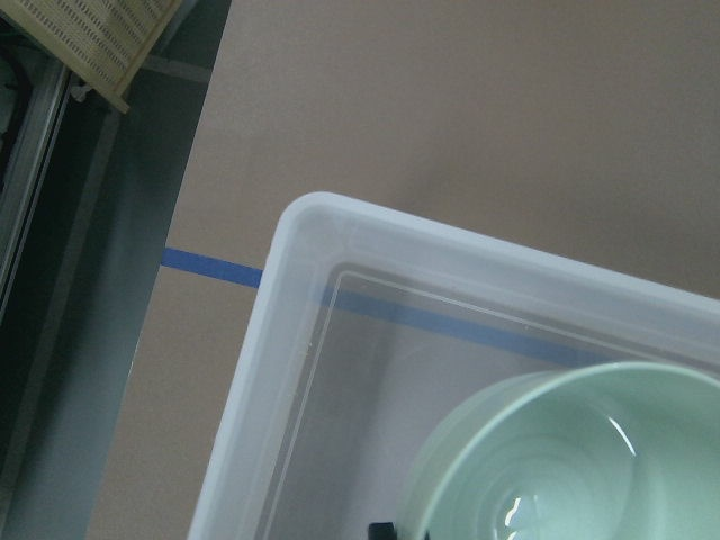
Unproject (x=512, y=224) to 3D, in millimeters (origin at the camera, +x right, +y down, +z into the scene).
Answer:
(79, -25, 272)

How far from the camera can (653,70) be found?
0.910ft

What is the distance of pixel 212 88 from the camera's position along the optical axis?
0.924ft

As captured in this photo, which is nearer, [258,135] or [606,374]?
[606,374]

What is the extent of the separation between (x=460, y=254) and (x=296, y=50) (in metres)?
0.155

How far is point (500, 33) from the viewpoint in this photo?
0.921 ft

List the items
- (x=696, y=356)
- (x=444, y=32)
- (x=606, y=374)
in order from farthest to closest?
(x=444, y=32)
(x=696, y=356)
(x=606, y=374)

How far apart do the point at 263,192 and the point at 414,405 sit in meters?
0.135

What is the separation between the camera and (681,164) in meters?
0.273

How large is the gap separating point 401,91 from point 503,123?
5.7 cm

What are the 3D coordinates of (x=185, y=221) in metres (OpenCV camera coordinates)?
(-0.092, -0.027, 0.275)

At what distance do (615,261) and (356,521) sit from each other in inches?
7.34

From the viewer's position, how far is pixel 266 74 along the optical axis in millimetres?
281

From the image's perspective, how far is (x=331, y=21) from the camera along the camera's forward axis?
0.284 metres

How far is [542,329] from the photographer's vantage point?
0.875 ft

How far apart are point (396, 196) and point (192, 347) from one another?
13.1cm

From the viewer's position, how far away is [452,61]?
0.919ft

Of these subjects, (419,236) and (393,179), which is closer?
(419,236)

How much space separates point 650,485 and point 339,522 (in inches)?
5.63

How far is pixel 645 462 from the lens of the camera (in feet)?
0.710

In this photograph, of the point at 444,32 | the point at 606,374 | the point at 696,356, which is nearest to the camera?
the point at 606,374

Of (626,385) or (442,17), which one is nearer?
(626,385)

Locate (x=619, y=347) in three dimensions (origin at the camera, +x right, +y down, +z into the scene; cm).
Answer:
(13.1, 3.7, 26.5)
